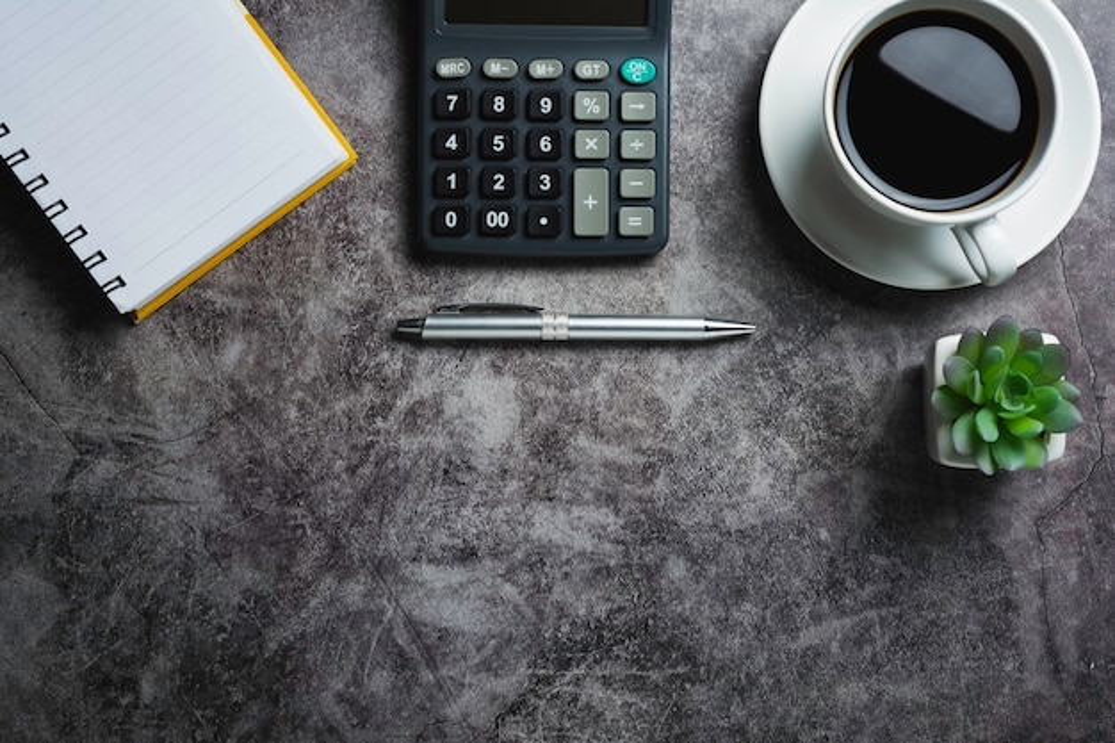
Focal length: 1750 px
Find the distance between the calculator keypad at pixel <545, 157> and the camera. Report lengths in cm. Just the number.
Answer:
66.5
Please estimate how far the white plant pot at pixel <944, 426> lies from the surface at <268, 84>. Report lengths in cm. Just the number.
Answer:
28.8
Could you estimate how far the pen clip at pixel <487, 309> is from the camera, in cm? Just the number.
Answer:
67.8
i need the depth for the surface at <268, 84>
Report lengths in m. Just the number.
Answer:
0.670
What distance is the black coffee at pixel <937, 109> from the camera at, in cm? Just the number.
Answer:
63.4
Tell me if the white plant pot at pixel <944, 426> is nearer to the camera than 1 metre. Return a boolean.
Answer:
True
